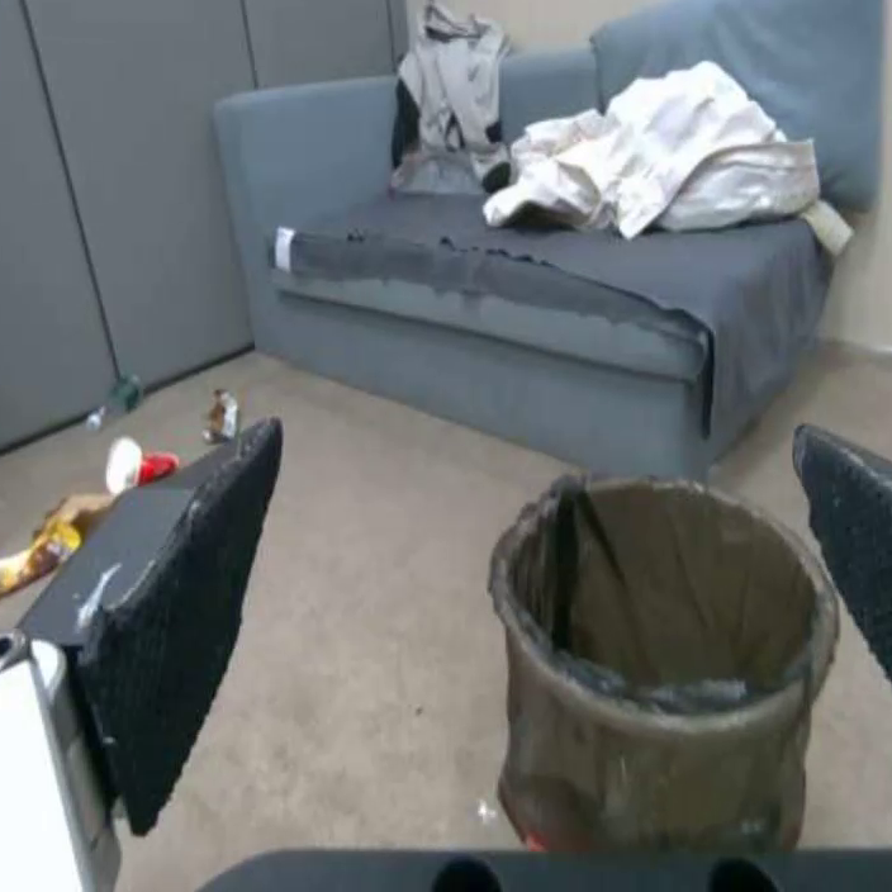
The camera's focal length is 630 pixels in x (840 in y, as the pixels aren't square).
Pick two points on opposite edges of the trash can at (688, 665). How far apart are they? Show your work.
True span ≈ 21.0 cm
Opposite edges: (507, 662), (828, 669)
Apparent span = √((828 - 507)² + (669 - 662)²) = 321 px
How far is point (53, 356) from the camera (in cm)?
160.3
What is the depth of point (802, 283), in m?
1.193
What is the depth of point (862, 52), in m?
1.277
